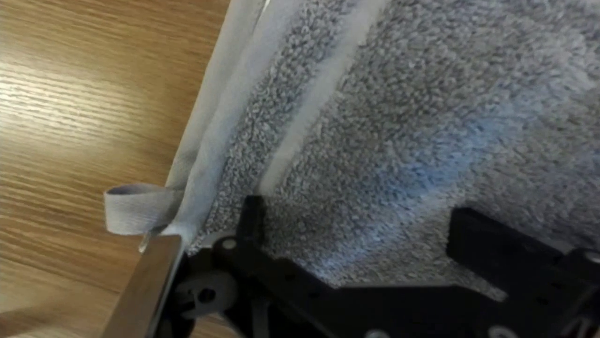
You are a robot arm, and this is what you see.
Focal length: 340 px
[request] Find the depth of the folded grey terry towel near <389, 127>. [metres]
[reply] Roughly 0.143 m.
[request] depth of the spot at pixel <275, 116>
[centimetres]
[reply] Roughly 14.7 cm.
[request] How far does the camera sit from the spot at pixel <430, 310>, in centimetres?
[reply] Roughly 8.7 cm.
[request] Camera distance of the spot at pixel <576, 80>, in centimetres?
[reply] Roughly 12.9 cm.
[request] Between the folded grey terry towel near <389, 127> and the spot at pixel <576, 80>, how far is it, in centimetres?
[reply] Roughly 7.0 cm.
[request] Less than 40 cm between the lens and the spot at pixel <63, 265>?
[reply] Yes.
